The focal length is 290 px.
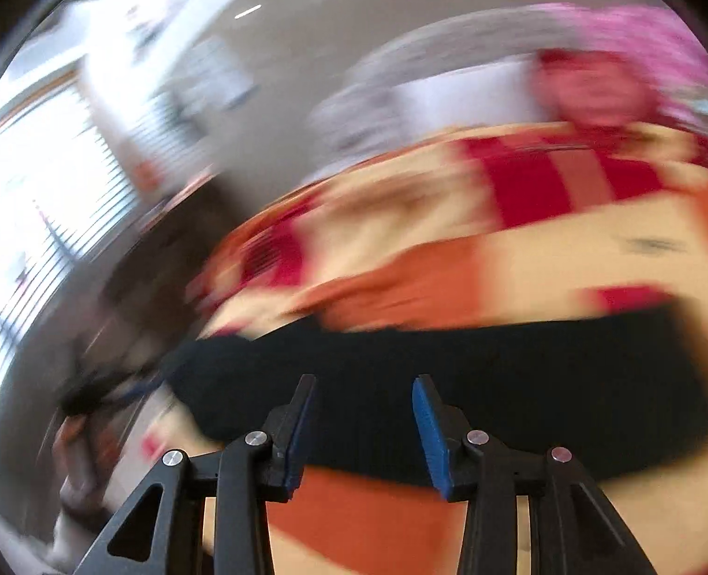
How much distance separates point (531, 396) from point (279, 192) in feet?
5.792

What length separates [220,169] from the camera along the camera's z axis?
167.9 centimetres

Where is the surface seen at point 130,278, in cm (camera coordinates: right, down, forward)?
(-120.8, -7.6, 121.4)

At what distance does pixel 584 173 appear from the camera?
0.714ft

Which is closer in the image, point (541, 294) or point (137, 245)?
point (541, 294)

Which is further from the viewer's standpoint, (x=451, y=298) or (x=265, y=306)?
(x=265, y=306)

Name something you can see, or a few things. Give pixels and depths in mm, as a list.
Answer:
- pants (499,376): 161 mm
- blanket (545,255): 230 mm

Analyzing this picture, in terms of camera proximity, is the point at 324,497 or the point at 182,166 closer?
the point at 324,497

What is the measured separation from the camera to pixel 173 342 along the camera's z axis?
199.9cm

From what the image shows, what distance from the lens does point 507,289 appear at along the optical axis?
9.04 inches

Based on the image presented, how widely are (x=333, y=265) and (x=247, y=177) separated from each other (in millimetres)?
1582

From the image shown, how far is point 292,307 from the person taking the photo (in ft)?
1.224

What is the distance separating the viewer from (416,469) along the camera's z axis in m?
0.150

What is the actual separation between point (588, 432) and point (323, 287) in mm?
327

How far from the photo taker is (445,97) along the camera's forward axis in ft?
2.185

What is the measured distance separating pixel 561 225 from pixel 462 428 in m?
0.264

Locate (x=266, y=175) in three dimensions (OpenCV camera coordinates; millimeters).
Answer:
(-533, -692, 1618)

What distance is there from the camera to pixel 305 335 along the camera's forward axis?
277 millimetres
